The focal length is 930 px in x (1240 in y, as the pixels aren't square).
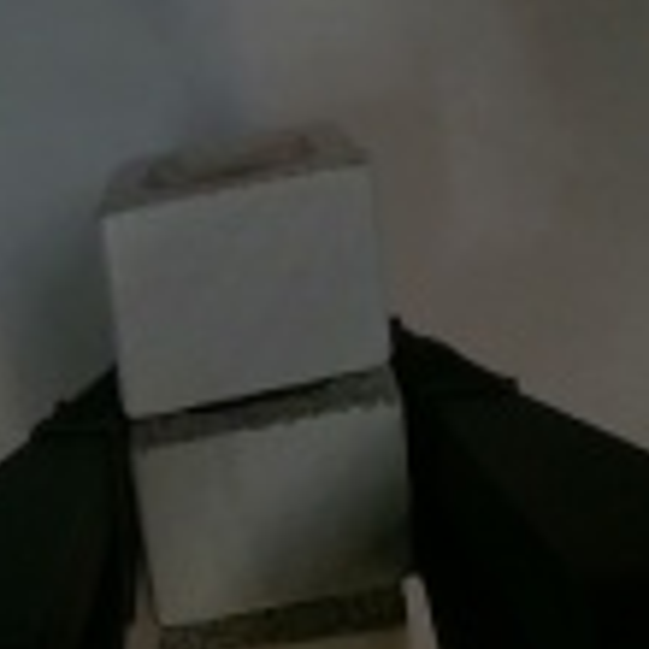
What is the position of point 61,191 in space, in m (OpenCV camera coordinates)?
(-0.045, -0.017, 0.155)

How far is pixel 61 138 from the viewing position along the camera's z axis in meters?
0.152

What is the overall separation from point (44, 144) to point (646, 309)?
0.114m

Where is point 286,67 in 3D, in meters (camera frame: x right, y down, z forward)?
(-0.007, -0.033, 0.157)

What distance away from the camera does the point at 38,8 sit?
0.480 feet

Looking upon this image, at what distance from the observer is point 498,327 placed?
176 mm

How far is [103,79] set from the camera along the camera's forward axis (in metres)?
0.151

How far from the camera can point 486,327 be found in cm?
17.6

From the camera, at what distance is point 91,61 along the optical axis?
15.0 centimetres

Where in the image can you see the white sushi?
[244, 274]

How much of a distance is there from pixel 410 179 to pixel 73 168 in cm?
5.9

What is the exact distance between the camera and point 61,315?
0.160 m

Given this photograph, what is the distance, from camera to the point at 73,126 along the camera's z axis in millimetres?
152
